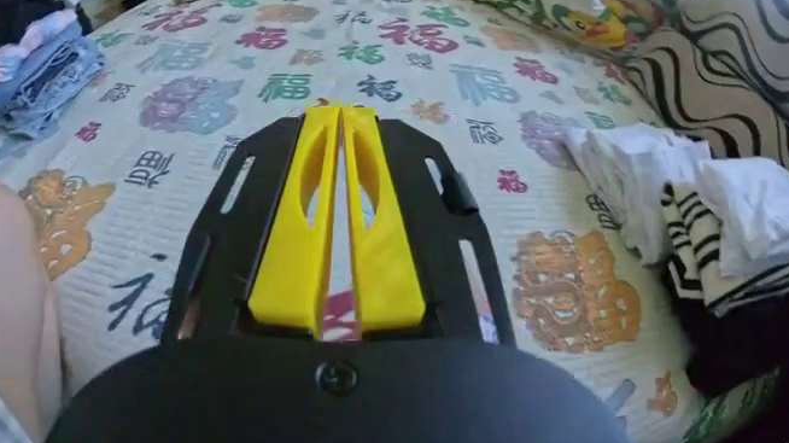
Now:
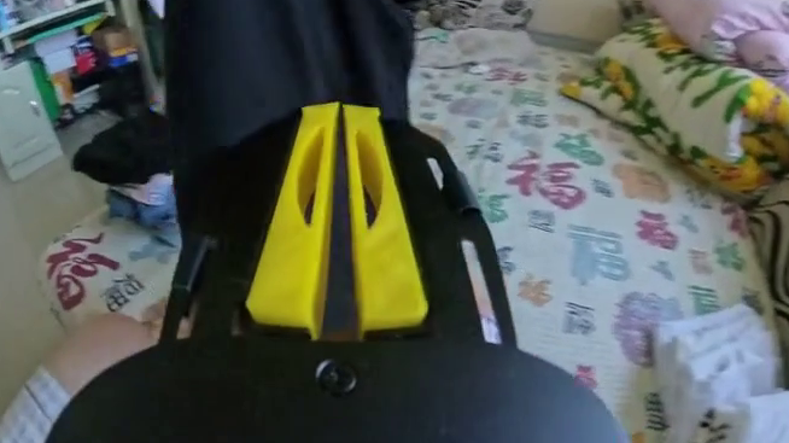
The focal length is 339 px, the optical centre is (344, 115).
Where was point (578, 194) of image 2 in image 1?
[451, 44]
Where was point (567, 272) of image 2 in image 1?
[458, 96]
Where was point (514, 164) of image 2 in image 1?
[384, 25]
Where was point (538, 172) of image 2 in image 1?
[409, 29]
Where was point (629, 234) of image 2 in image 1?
[509, 71]
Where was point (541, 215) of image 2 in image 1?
[418, 57]
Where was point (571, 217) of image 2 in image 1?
[448, 59]
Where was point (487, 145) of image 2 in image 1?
[355, 13]
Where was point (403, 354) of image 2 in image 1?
on the gripper
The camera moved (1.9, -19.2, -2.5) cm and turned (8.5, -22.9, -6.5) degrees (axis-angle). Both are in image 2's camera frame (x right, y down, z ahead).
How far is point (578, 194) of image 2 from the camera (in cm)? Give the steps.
Match in image 1: (451, 44)
Lens distortion: too large to triangulate
Depth by eye ≈ 64.1 cm
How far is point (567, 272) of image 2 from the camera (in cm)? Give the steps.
Match in image 1: (458, 96)
Lens distortion: too large to triangulate
Depth by eye ≈ 47.7 cm
